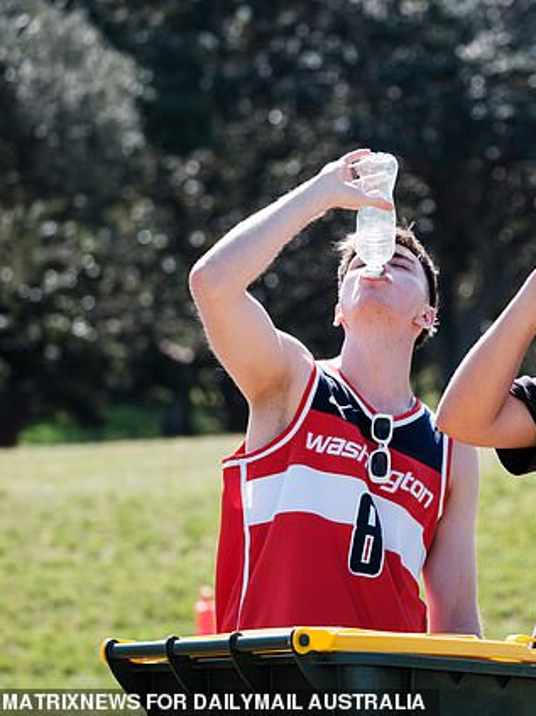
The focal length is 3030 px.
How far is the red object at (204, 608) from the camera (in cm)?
1204.4
